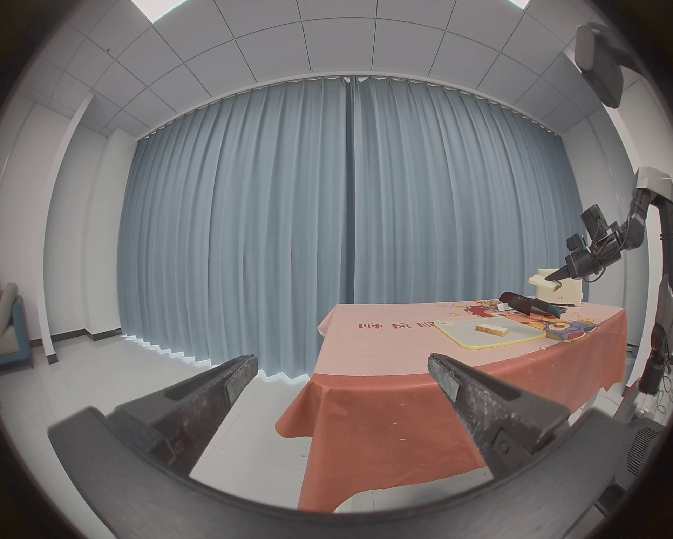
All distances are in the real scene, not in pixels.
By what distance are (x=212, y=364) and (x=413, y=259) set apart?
1945 mm

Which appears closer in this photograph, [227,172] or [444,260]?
[444,260]

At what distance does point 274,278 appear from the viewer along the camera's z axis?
136.6 centimetres

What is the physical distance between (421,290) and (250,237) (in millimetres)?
1379

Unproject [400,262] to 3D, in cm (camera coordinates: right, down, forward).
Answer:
(47.4, -4.2, 129.2)

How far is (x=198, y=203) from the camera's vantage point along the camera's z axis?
54.22 inches

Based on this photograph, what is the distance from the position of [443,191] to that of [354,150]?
30.48 inches

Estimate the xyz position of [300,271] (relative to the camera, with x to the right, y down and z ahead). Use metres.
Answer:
(-0.260, 0.025, 1.332)

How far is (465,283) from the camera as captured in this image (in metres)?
1.257

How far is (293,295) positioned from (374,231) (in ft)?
2.486

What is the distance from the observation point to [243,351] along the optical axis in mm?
1350

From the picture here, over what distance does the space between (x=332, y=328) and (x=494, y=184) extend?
1825mm

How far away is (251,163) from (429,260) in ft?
5.389

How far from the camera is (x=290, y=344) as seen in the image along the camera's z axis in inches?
52.22

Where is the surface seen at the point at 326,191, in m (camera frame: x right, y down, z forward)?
(-0.070, -0.572, 1.298)

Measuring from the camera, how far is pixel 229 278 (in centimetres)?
136.7

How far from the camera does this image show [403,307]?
717 millimetres

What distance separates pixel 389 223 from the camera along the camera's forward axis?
127.5 cm

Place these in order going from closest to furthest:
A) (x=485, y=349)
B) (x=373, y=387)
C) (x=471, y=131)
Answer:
1. (x=373, y=387)
2. (x=485, y=349)
3. (x=471, y=131)

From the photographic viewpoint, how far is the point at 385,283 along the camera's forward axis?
4.144ft

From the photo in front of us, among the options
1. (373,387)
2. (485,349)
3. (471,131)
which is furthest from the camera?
(471,131)

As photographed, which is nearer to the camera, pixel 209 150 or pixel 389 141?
pixel 389 141

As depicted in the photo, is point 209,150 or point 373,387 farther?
point 209,150
